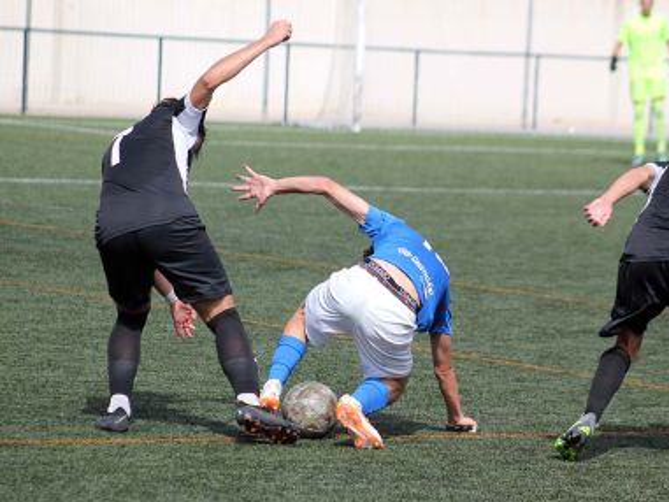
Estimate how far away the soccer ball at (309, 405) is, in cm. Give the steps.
Edge pixels: (309, 380), (309, 437)
Actual span ≈ 26.3 cm
Span in pixels = 437 - 380 = 57 px
Focal length ≈ 3650 px
Depth = focal length * actual span / span in pixels = 3650 * 26.3 / 57 = 1684.1 cm
